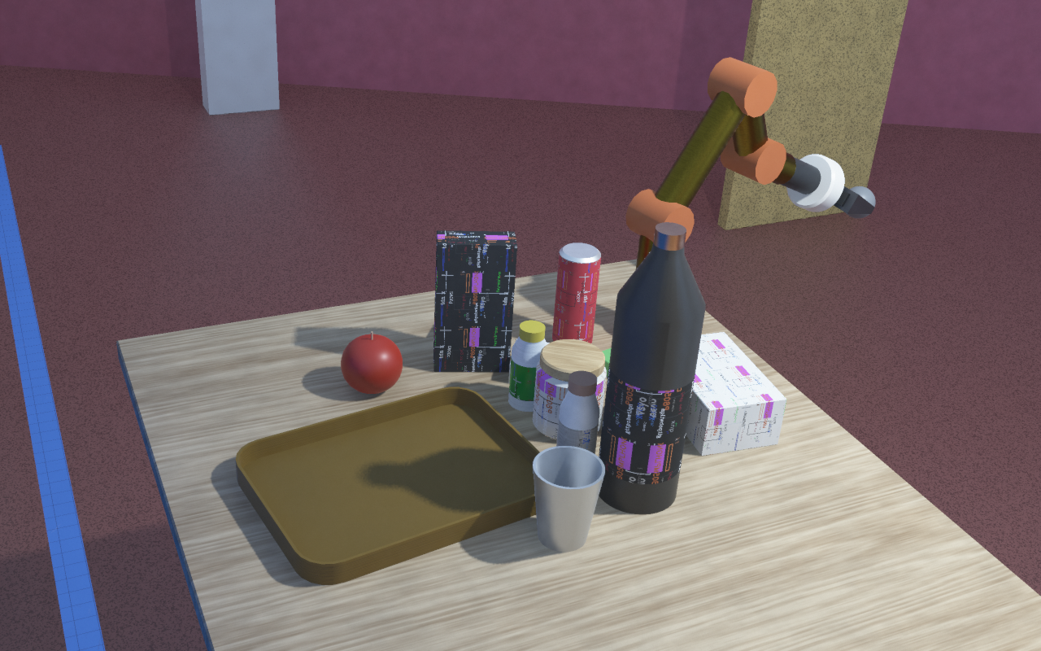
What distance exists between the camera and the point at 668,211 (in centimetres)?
146.3

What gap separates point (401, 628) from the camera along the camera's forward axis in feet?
3.518

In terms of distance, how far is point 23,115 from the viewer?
167.94 inches

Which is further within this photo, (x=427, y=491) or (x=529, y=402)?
(x=529, y=402)

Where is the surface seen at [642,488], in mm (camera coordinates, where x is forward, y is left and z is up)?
(1221, -127, -170)

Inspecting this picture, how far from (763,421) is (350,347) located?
1.596ft

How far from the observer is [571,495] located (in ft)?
3.713

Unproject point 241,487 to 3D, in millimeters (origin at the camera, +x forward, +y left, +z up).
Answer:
(1232, 292, -170)

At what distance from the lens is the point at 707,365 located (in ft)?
4.556

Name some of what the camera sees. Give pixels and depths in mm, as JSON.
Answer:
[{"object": "bottle", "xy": [525, 364], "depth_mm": 1364}]

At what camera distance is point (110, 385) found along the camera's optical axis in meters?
2.771

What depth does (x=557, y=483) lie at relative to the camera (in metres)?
1.201

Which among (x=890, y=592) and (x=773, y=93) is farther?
(x=773, y=93)

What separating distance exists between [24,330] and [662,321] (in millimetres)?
568

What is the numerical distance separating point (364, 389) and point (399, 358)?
55 mm

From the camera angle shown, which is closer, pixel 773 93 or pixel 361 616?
pixel 361 616

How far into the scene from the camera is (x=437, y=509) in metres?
1.221

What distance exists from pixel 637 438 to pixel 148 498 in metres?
1.529
